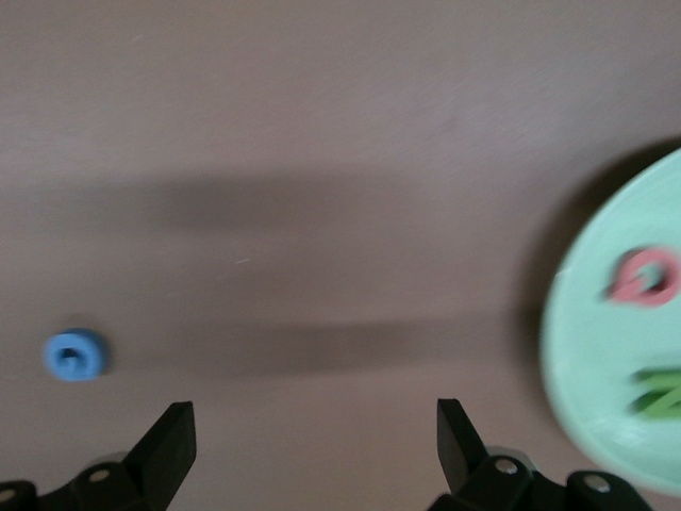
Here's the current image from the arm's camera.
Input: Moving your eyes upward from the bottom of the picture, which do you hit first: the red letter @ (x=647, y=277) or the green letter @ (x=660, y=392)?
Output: the green letter
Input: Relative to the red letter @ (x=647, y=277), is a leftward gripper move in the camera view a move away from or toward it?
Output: away from
